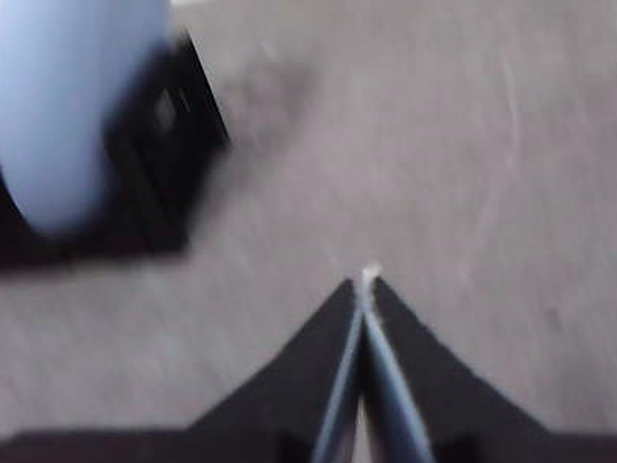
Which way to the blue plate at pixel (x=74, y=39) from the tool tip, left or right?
left

